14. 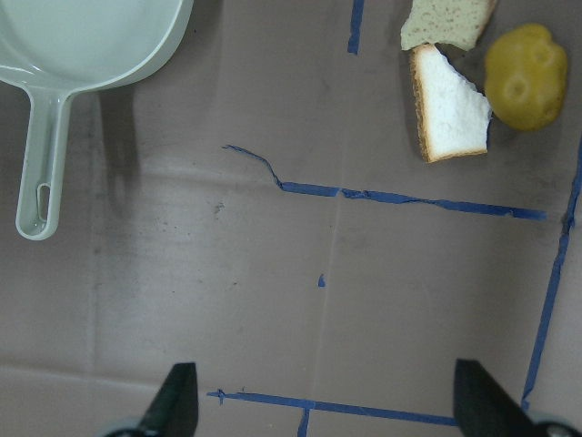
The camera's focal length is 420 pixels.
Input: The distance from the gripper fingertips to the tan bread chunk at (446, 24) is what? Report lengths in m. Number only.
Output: 0.355
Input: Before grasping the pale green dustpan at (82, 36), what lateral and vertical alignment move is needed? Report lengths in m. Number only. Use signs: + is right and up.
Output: (-0.219, 0.206)
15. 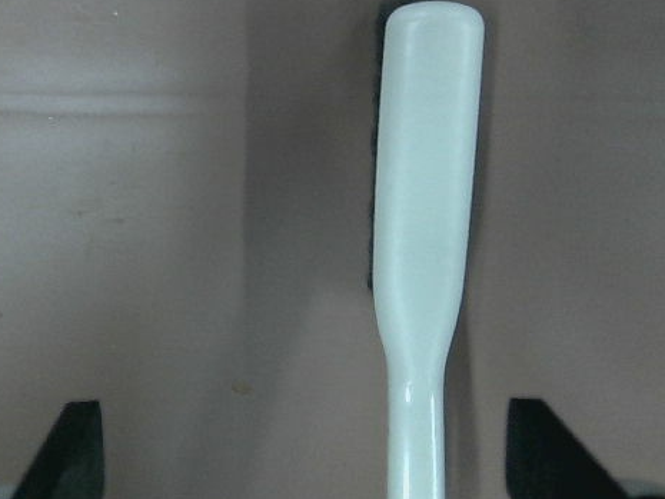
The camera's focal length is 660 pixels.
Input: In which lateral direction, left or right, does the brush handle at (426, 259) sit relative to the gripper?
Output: right
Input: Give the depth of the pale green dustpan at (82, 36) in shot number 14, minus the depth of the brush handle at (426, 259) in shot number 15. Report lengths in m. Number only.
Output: 0.137
